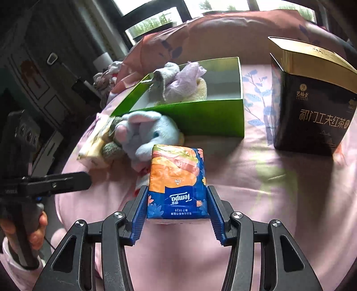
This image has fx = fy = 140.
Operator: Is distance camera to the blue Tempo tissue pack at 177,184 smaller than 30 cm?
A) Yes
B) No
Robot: A
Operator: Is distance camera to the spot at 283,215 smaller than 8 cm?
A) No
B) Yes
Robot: A
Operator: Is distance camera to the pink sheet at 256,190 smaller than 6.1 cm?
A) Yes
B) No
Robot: B
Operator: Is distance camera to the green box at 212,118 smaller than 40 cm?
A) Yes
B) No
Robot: A
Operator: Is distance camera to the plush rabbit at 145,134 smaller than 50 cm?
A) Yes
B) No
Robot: A
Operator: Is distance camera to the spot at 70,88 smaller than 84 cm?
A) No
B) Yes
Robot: A
